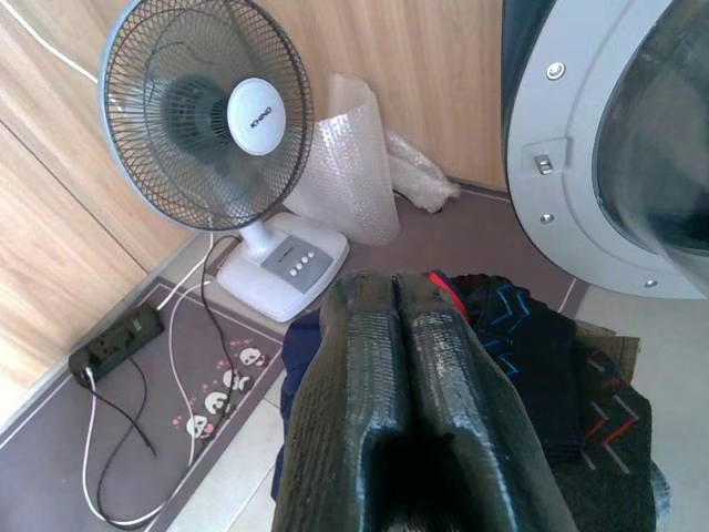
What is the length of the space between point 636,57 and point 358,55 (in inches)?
27.34

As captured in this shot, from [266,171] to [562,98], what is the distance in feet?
1.495

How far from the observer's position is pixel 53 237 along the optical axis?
0.884m

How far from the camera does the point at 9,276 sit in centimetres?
84.7

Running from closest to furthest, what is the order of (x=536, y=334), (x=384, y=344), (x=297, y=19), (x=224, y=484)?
(x=384, y=344)
(x=536, y=334)
(x=224, y=484)
(x=297, y=19)

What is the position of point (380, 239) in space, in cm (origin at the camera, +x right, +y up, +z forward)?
(4.4, 5.0, 95.3)

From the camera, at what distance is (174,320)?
976 mm

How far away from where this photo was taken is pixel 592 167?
0.349m

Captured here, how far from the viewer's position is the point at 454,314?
7.2cm

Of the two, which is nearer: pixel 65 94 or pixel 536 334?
pixel 536 334

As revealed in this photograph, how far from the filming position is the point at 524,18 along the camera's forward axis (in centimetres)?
28.5

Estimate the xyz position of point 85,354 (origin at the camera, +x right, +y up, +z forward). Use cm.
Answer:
(-56.3, -18.6, 92.5)

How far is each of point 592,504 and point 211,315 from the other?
82.7 cm

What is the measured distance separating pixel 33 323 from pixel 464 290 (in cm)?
88.8

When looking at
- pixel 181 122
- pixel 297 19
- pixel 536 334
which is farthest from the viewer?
pixel 297 19

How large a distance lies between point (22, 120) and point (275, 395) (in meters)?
0.650

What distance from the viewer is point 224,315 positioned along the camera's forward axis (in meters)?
0.951

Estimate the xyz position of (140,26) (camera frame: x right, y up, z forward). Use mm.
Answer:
(-263, 285, 540)

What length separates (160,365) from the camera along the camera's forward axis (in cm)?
91.0

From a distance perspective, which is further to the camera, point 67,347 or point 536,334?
point 67,347

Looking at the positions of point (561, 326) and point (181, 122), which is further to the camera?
point (181, 122)

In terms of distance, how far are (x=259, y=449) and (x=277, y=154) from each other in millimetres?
482

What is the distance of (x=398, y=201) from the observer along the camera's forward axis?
1.020 metres
